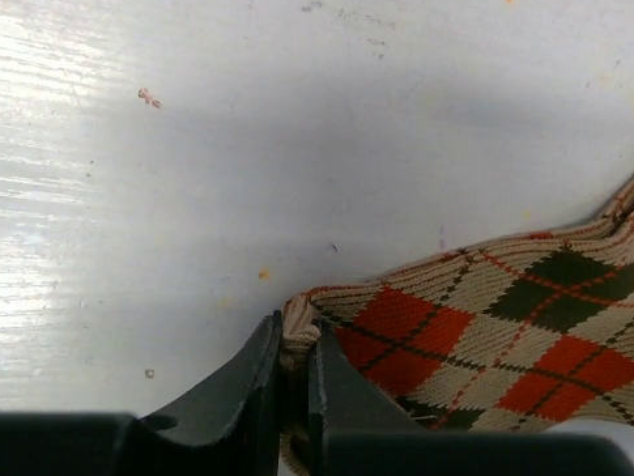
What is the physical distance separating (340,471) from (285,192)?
11.8cm

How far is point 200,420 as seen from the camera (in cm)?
7.5

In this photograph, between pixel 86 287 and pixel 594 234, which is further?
pixel 594 234

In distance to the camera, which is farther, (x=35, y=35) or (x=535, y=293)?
(x=535, y=293)

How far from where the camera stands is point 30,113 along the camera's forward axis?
4.90 inches

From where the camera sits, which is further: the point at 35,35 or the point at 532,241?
the point at 532,241

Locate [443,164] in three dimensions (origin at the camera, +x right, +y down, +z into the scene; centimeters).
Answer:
(3.9, -2.2, 15.8)

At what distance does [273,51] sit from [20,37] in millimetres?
60

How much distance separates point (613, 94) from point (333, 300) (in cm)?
11.5

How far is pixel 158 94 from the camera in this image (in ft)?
0.432

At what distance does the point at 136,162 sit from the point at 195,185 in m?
0.016

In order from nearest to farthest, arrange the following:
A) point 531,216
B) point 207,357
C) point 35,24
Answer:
1. point 35,24
2. point 207,357
3. point 531,216

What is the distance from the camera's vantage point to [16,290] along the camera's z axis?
131 mm

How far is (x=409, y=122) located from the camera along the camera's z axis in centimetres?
15.2

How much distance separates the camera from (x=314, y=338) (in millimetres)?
123

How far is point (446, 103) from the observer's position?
0.154 m

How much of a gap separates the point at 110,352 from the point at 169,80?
75 mm

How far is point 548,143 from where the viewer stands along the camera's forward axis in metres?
0.167

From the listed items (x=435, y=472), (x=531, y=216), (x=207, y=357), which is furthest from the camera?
(x=531, y=216)

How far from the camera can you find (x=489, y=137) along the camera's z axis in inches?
6.32

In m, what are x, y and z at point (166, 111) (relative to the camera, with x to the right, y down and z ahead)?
(-0.038, -0.032, 0.133)

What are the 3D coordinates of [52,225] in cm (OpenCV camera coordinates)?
(-6.7, -0.3, 13.1)

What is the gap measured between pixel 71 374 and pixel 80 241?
3.8 cm
